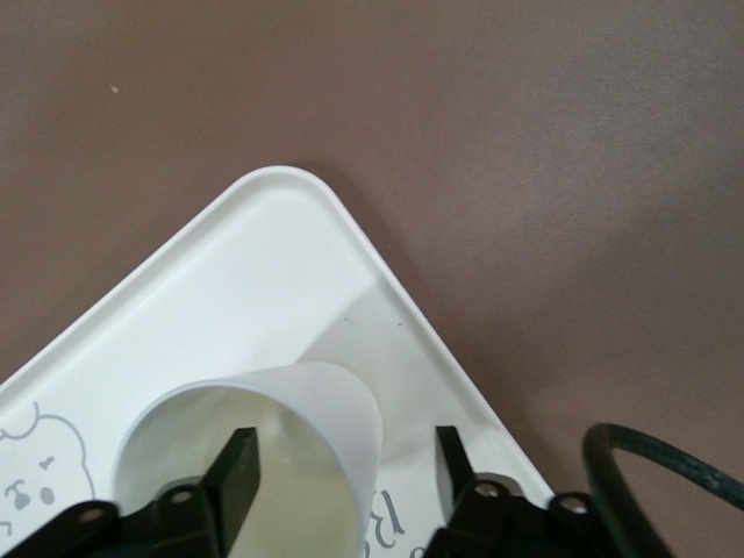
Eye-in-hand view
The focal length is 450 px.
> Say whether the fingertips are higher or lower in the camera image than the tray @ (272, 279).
lower
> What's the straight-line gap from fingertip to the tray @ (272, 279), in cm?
about 8.4cm
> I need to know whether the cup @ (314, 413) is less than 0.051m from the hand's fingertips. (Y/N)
Y
